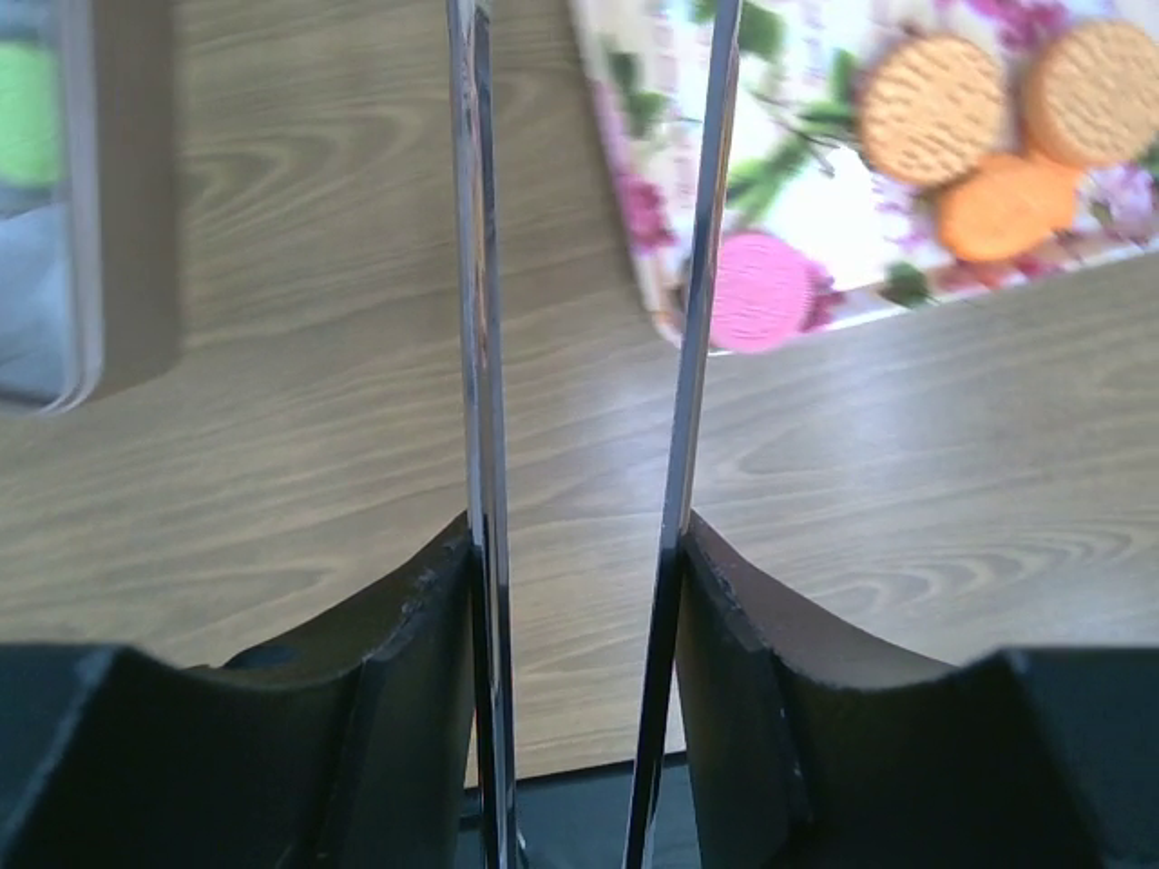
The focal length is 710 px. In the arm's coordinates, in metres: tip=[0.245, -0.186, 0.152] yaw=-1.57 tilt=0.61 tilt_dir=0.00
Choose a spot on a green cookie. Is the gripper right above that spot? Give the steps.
Green cookie: at (29, 122)
Where the gripper would land: (581, 388)
Error right in the image ≈ -0.183 m
Error up in the image ≈ 0.097 m
Image right, in the arm's axes = (cos(yaw), sin(yaw)) = (cos(-1.57), sin(-1.57)) = (0.001, -1.000)
Image up, in the arm's axes = (-sin(yaw), cos(yaw)) = (1.000, 0.001)
Move = error right × image right + error up × image up = -0.183 × (0.001, -1.000) + 0.097 × (1.000, 0.001) = (0.097, 0.183) m
New position = tip + move = (0.245, -0.186) + (0.097, 0.183) = (0.342, -0.003) m
Length of the move = √(0.097² + 0.183²) = 0.207 m
Lined up (within 0.02 m)? 0.207 ≥ 0.02, so no
